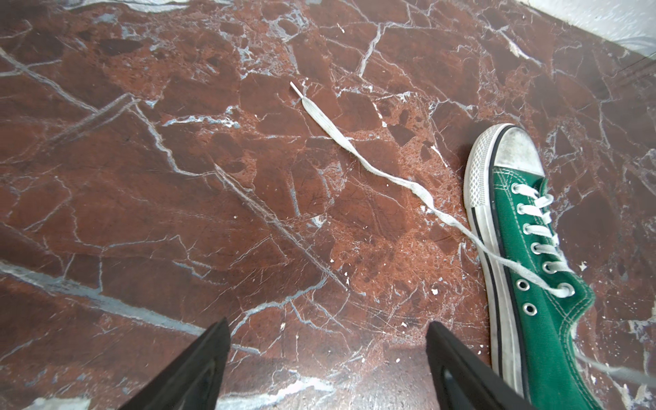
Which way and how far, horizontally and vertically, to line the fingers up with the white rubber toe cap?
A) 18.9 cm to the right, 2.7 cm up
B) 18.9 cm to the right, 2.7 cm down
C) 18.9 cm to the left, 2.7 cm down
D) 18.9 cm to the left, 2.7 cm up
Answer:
A) 18.9 cm to the right, 2.7 cm up
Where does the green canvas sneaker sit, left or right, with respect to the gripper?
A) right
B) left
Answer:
A) right
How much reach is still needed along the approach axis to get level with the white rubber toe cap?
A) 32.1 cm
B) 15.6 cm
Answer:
B) 15.6 cm
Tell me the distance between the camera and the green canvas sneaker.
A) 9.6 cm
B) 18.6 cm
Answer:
B) 18.6 cm
